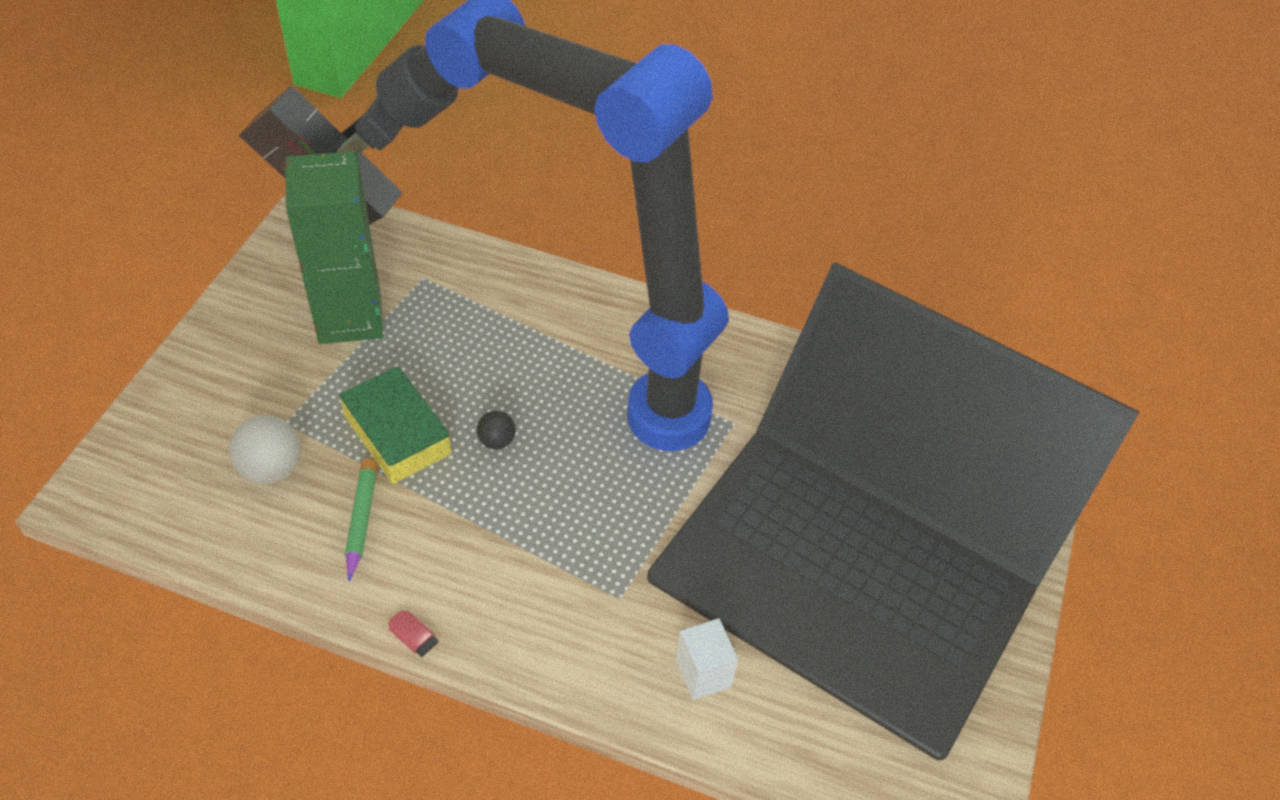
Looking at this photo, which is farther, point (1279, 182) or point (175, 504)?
point (1279, 182)

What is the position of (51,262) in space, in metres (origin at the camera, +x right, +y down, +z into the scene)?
(-1.109, -0.259, 2.305)

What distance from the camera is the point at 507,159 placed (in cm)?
254.8

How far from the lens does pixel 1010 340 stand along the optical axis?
2.307 meters

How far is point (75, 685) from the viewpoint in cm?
179.3

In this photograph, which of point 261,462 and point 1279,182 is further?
point 1279,182

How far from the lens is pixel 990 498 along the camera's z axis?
1169 millimetres

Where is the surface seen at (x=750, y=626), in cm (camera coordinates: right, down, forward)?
(10.2, 20.8, 112.3)

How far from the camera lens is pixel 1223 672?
1902 mm

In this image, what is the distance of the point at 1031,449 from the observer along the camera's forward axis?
3.752 feet

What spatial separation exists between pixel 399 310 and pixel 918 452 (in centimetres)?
58.2

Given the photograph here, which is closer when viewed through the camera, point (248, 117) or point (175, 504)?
point (175, 504)

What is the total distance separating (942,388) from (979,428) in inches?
2.01

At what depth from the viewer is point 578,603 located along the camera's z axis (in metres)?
1.142

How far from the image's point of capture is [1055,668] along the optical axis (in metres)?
1.891

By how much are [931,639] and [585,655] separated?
1.043 ft

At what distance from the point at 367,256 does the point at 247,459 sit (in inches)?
9.20
